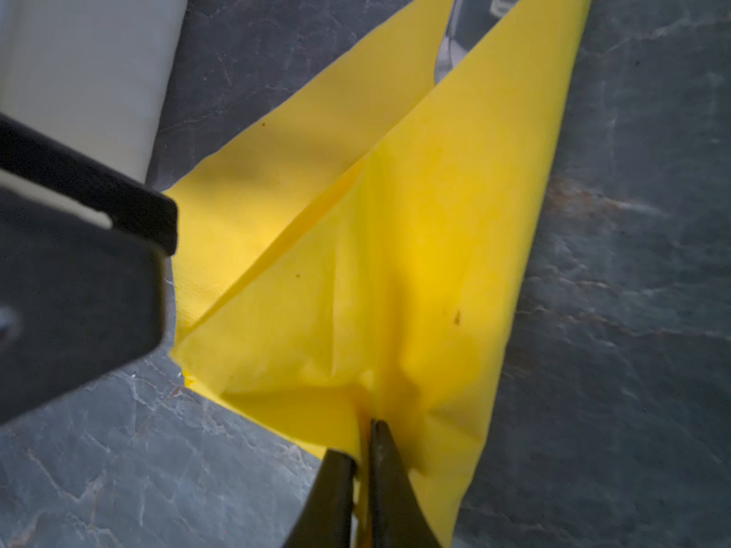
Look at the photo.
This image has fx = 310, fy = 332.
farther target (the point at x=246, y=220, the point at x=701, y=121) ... the point at x=246, y=220
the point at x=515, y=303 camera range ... 0.098 m
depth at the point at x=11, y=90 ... 0.102 m
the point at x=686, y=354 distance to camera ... 0.085 m
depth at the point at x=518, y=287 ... 0.098 m
